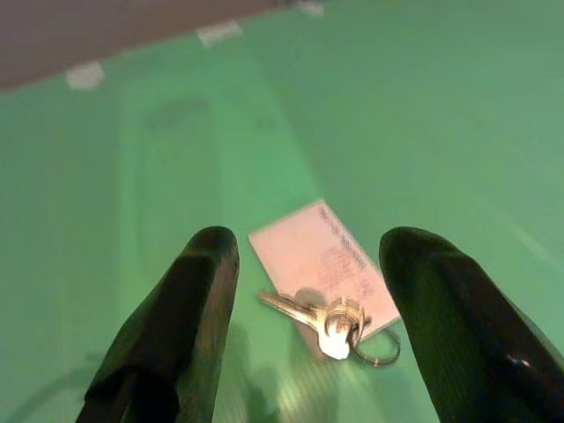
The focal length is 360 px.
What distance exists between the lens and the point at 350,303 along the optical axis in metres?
0.192

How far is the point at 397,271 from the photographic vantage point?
0.092 meters

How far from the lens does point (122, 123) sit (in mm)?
304

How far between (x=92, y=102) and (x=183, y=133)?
108 mm

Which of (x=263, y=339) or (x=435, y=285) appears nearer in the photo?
(x=435, y=285)

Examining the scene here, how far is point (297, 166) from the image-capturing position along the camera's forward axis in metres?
0.260

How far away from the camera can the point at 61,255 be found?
0.229 meters

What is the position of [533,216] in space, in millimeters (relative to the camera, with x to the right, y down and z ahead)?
(155, 3, 223)

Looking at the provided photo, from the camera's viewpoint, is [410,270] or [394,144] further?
[394,144]

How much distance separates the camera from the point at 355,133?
0.277 meters

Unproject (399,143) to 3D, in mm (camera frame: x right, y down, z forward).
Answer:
(86, -51, 268)

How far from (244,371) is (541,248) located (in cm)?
18.2

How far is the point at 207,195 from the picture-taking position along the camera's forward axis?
249mm

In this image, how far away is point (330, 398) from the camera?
169 millimetres

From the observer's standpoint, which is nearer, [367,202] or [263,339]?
[263,339]

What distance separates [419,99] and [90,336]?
0.953 feet

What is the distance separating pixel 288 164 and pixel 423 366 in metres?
0.195

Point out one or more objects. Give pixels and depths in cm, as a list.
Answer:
- keys [322, 315]: 18.8 cm
- matt white card [323, 261]: 20.9 cm
